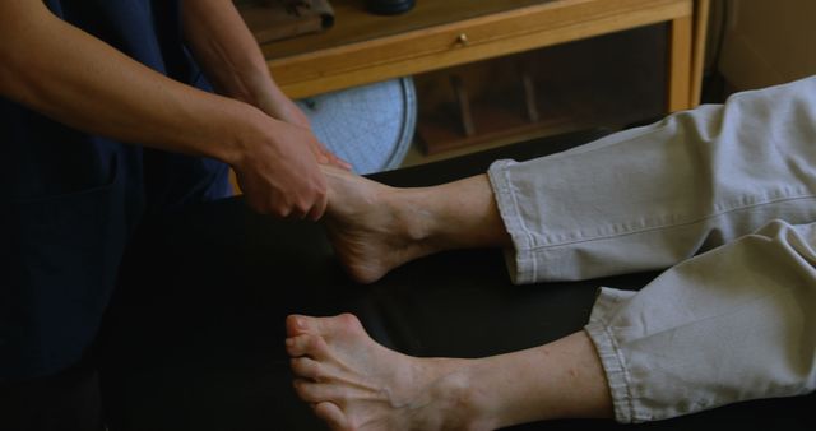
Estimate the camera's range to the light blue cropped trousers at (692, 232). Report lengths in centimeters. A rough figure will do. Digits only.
176
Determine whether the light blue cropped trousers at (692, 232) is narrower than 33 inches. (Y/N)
Y.
